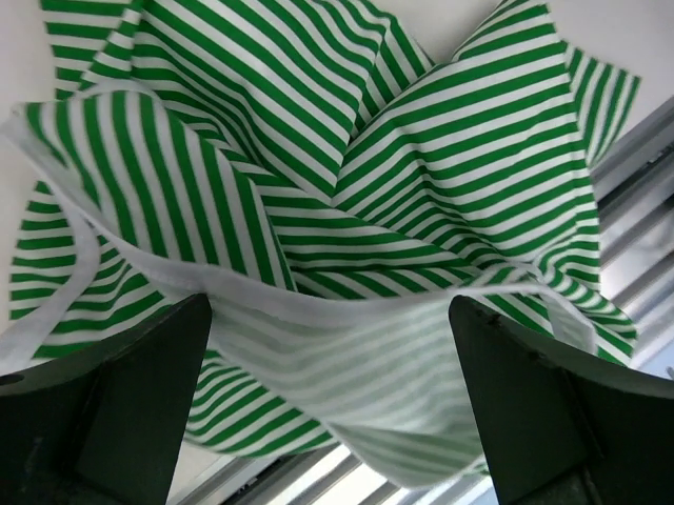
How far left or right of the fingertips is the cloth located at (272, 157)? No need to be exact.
Left: 3 centimetres
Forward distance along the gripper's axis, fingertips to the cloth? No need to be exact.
~7 centimetres
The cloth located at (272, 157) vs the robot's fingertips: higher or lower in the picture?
Higher
